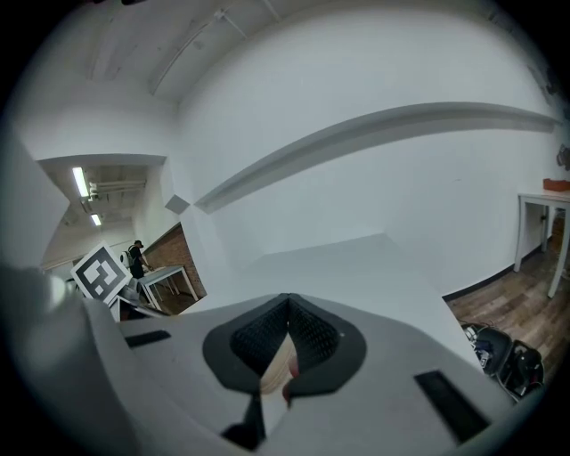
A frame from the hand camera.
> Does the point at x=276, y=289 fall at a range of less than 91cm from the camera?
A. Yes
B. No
A. Yes
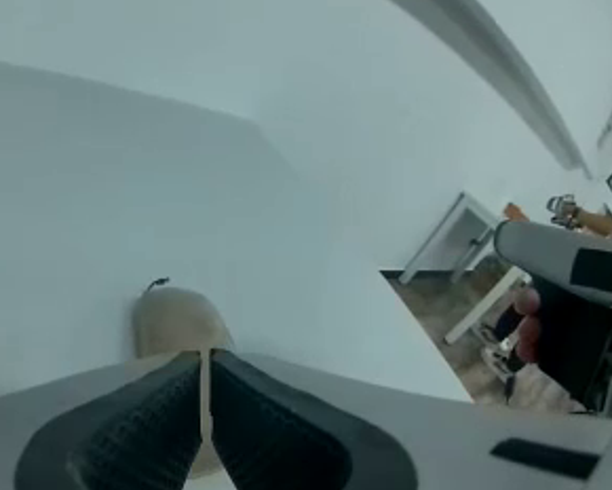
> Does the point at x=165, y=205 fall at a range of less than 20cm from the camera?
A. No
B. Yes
A. No
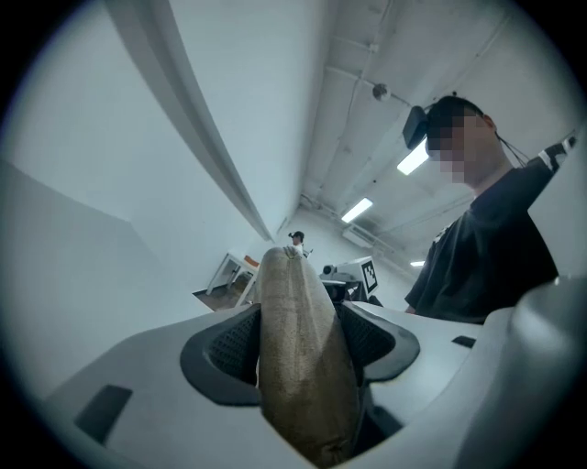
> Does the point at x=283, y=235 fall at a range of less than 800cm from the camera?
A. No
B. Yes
B. Yes
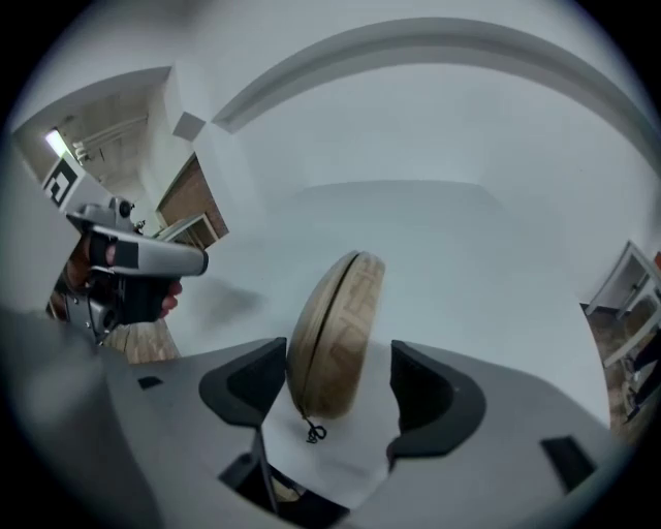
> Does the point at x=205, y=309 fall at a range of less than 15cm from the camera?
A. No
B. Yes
A. No
